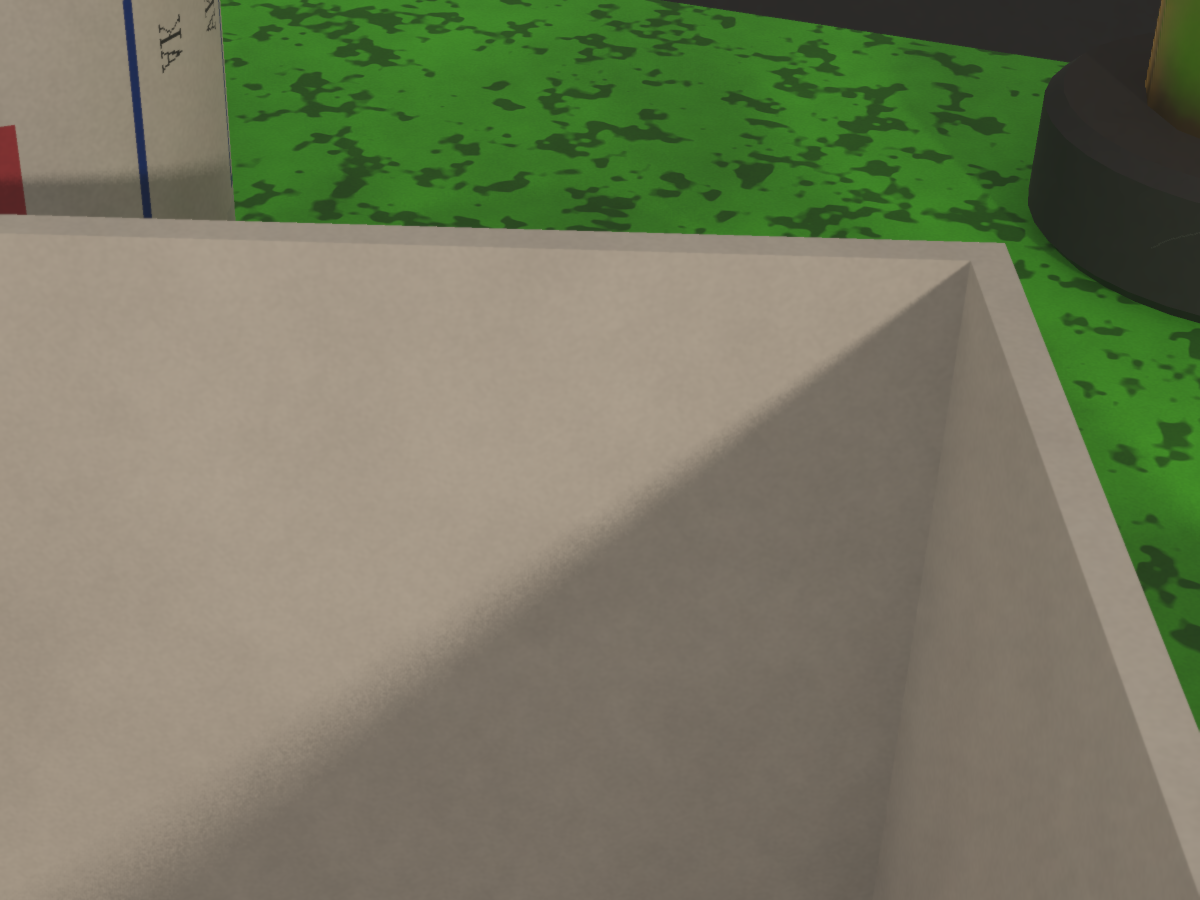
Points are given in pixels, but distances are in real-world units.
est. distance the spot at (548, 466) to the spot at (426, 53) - 37.3 centimetres
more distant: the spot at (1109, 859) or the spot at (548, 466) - The spot at (548, 466)
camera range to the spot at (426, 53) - 58.6 centimetres
